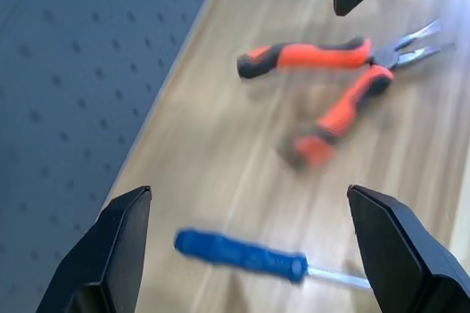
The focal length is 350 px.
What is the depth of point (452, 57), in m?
0.243
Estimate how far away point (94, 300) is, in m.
0.081
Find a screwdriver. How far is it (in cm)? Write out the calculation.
Location: (242, 253)
Opposite edges: (270, 274), (276, 249)
Size in pixels = √((276 − 270)² + (274 − 249)²) = 26 px
Real size ≈ 1.6 cm
Distance = focal length × real size / size in pixels = 350 × 1.6 / 26 = 21.5 cm
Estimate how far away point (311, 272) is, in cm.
21.9
